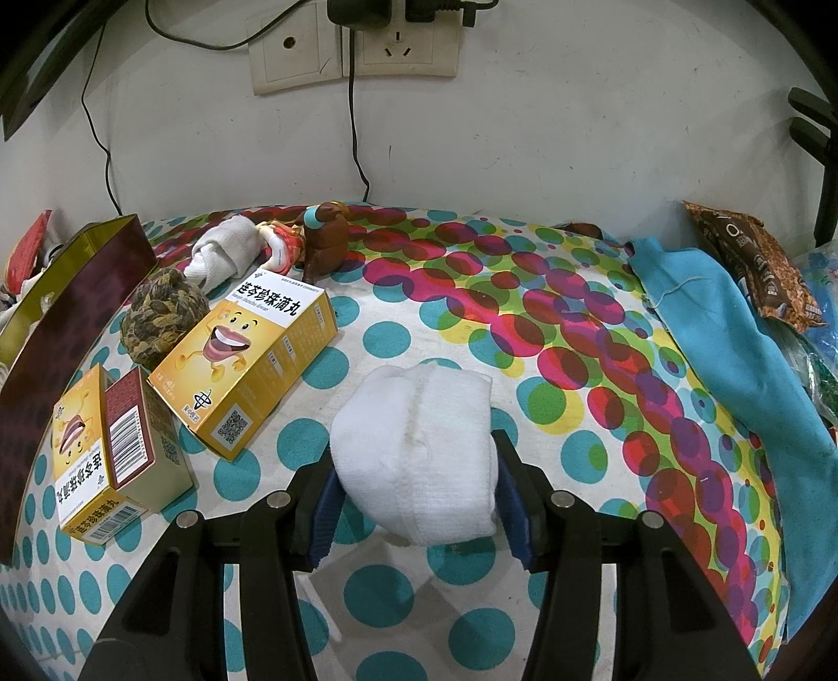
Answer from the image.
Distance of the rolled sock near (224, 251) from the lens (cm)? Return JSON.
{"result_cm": 17.1}
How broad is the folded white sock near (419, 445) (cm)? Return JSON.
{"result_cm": 4.8}
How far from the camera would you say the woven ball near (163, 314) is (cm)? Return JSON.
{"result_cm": 11.9}
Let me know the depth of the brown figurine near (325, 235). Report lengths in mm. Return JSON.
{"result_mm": 161}
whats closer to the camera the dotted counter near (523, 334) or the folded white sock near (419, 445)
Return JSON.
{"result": "folded white sock"}
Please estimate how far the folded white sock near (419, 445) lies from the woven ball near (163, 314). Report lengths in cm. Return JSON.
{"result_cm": 13.5}
